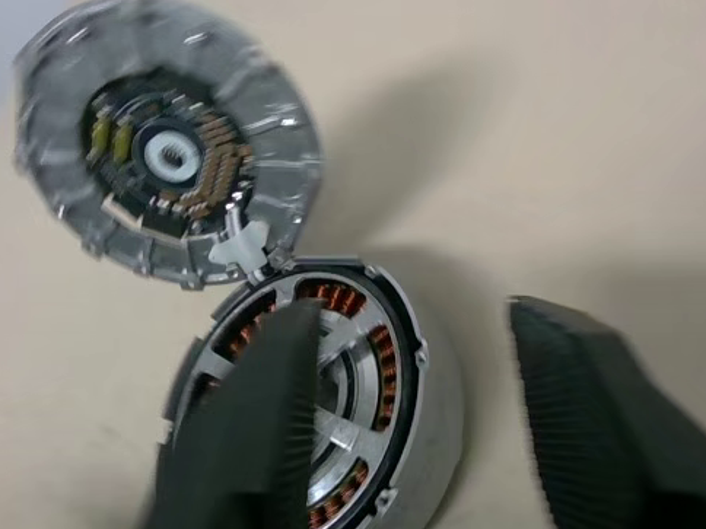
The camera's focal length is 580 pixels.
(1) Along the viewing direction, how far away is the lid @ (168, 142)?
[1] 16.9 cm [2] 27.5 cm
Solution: 1
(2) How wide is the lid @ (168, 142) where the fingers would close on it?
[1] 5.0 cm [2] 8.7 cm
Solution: 2
